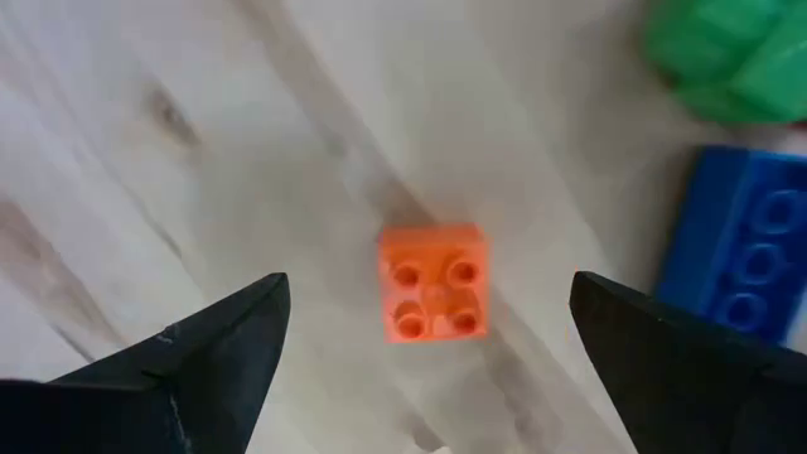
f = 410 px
Sliding a ruler held flat across the picture from its bottom edge upward, which of the blue block seen at (757,254) or the green block seen at (738,57) does the ruler reach first? -> The blue block.
A horizontal line sweeps up the photo from the bottom edge. Which of the green block seen at (738,57) or the blue block seen at (757,254) does it touch first? -> The blue block.
